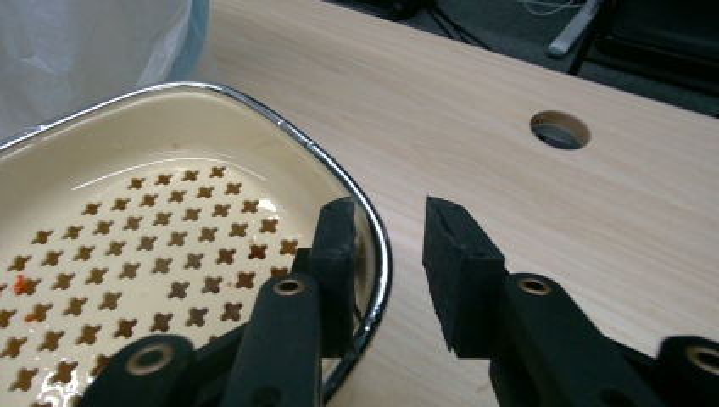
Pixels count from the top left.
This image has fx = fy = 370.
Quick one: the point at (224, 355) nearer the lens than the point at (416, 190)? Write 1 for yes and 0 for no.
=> 1
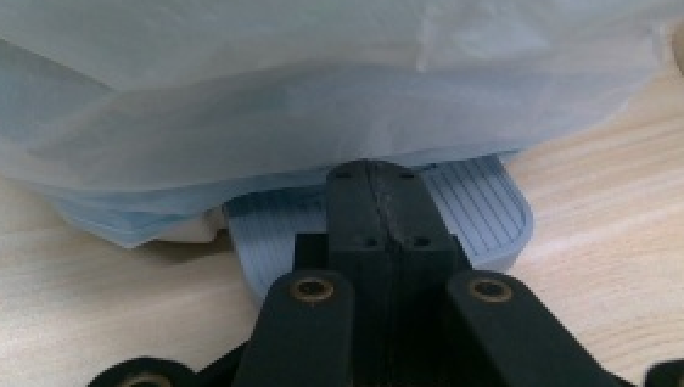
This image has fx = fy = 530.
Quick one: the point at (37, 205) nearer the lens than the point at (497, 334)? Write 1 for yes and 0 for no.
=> 0
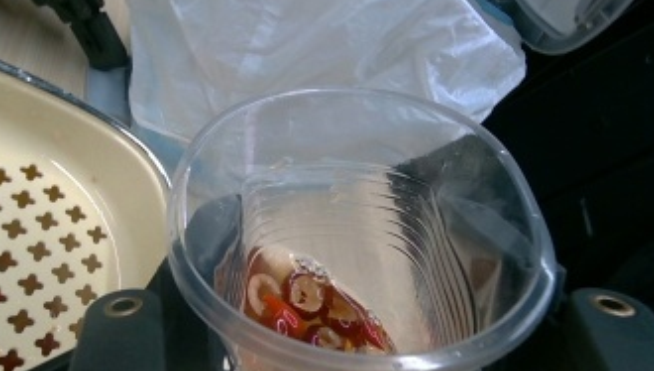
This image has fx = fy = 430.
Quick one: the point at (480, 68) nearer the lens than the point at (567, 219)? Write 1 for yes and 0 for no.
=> 1
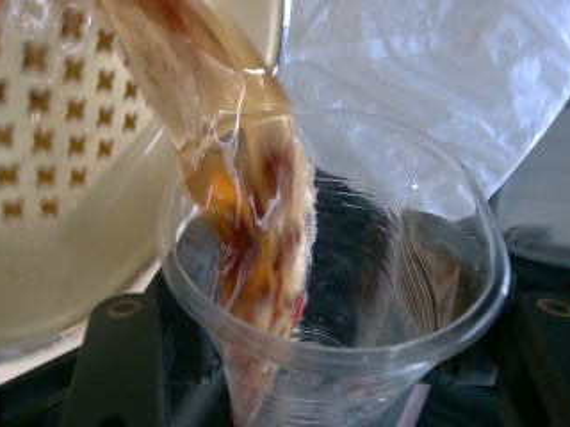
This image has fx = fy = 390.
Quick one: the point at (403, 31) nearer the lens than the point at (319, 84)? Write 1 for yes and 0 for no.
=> 1
